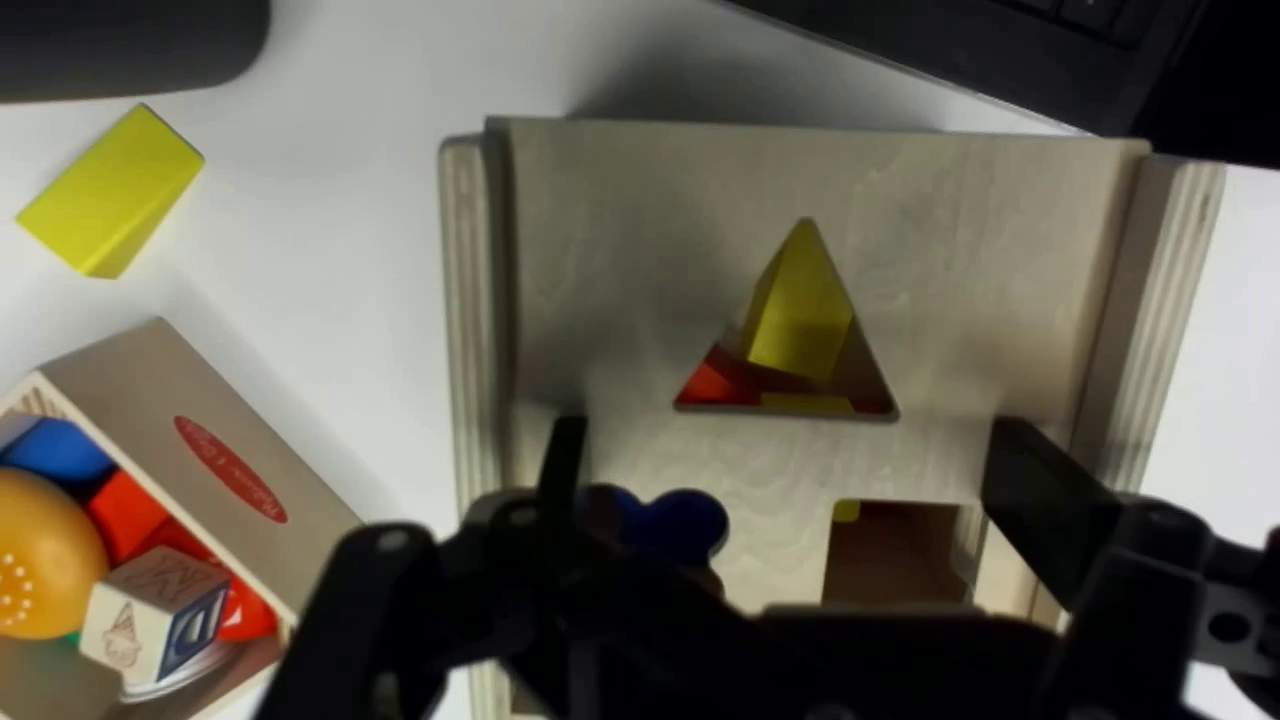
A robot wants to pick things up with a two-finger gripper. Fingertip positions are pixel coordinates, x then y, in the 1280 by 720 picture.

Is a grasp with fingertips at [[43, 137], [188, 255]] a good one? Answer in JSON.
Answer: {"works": true}

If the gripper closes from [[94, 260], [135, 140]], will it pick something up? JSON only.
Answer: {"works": false, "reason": "slips"}

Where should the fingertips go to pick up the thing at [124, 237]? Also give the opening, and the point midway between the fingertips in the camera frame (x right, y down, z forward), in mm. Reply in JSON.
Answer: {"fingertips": [[53, 151], [173, 250]], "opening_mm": 51, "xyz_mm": [-197, -60, 272]}

